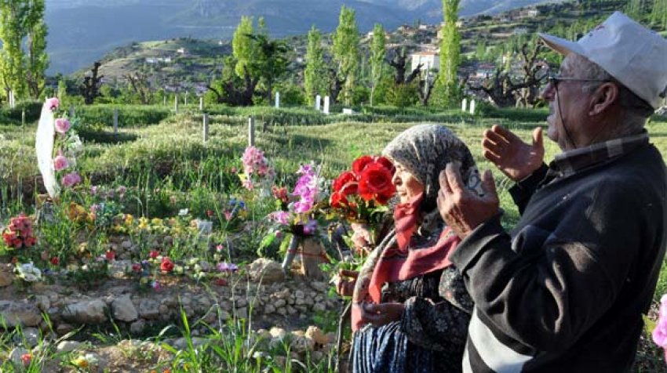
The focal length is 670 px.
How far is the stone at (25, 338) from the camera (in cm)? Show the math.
Edges: (14, 338), (40, 338)
True span ≈ 15.2 cm
Span in pixels = 40 − 14 = 26 px
Depth = focal length × true span ÷ span in pixels = 670 × 15.2 ÷ 26 = 391.7 cm
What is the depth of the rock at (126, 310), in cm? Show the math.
Edges: (111, 308), (136, 308)
True span ≈ 16.0 cm
Span in pixels = 136 − 111 = 25 px
Depth = focal length × true span ÷ span in pixels = 670 × 16.0 ÷ 25 = 428.8 cm
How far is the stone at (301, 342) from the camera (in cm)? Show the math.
Edges: (290, 343), (314, 343)
True span ≈ 12.3 cm
Span in pixels = 314 − 290 = 24 px
Depth = focal length × true span ÷ span in pixels = 670 × 12.3 ÷ 24 = 343.4 cm
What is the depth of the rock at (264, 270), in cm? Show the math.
Edges: (248, 270), (284, 271)
True span ≈ 26.6 cm
Span in pixels = √((284 − 248)² + (271 − 270)²) = 36 px
Depth = focal length × true span ÷ span in pixels = 670 × 26.6 ÷ 36 = 495.1 cm
